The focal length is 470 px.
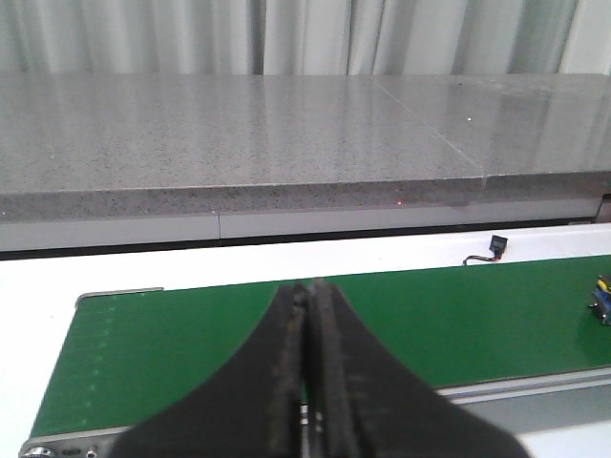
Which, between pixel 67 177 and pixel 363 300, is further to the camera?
pixel 67 177

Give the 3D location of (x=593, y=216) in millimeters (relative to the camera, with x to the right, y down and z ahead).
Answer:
(456, 13, 751)

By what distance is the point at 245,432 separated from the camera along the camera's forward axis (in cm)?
5.3

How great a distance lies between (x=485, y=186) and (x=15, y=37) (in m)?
1.060

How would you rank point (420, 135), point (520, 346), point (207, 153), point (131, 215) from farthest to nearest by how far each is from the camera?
point (420, 135), point (207, 153), point (131, 215), point (520, 346)

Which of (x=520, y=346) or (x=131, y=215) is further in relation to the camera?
(x=131, y=215)

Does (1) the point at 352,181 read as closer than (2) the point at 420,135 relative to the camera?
Yes

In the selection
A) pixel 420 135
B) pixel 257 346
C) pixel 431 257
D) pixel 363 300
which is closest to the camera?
pixel 257 346

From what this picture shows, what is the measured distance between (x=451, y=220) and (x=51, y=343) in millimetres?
542

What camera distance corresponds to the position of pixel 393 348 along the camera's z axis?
0.385 m

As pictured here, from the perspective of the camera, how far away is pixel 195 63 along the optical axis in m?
1.159

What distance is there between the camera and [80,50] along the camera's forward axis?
3.641ft

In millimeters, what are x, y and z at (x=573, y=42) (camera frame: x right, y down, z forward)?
(722, -448, 1276)

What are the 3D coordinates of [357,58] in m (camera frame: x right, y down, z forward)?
(0.132, -0.384, 1.207)

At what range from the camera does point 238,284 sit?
0.467 metres

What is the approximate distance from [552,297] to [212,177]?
41.9cm

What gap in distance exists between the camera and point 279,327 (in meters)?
0.087

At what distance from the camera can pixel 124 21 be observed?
42.68 inches

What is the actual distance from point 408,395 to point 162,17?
1192 millimetres

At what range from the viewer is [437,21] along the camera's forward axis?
3.986 feet

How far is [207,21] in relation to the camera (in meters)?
1.126

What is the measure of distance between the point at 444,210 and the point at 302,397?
0.655 meters
